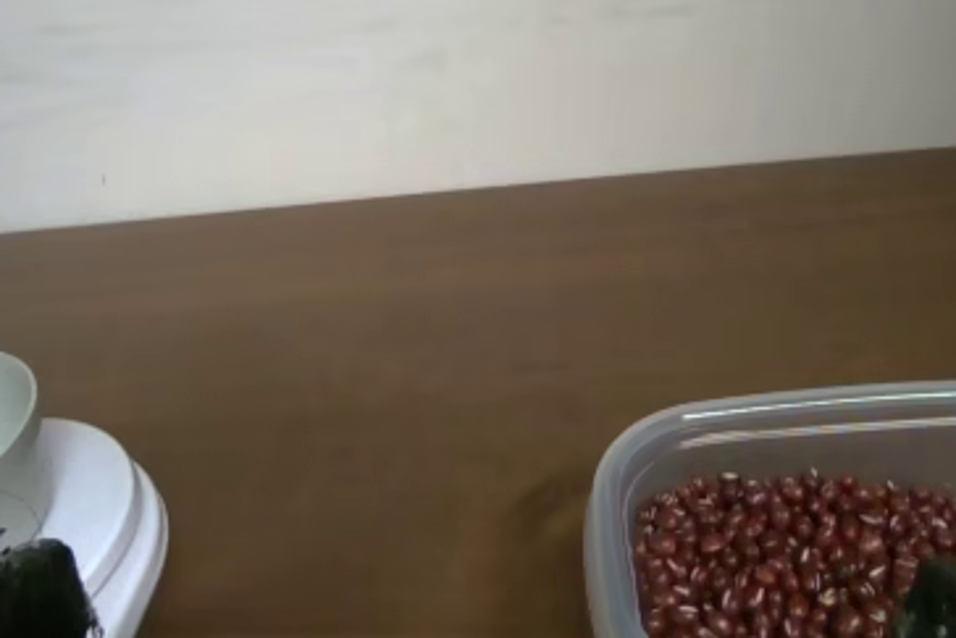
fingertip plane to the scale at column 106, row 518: 174 millimeters.
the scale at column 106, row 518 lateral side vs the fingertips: Left.
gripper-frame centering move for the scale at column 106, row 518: Left 146 millimeters, then down 137 millimeters.
